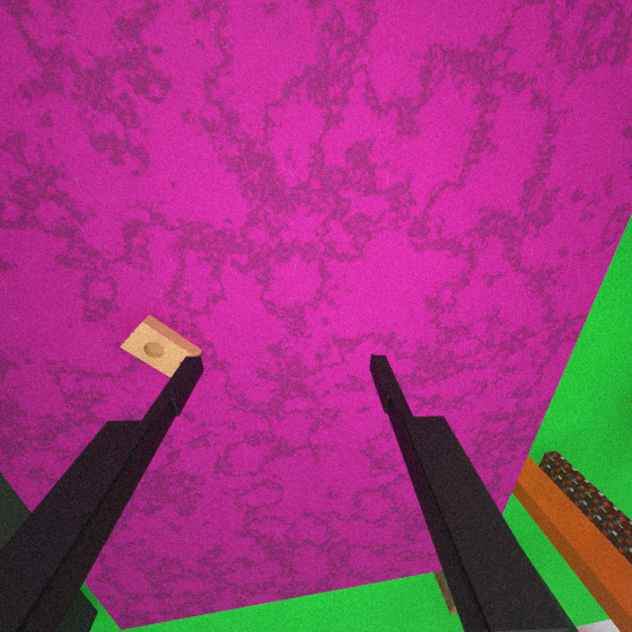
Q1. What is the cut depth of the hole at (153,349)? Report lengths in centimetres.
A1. 0.8

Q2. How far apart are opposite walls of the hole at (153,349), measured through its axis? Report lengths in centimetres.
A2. 2.0

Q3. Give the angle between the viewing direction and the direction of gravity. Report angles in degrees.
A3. 26

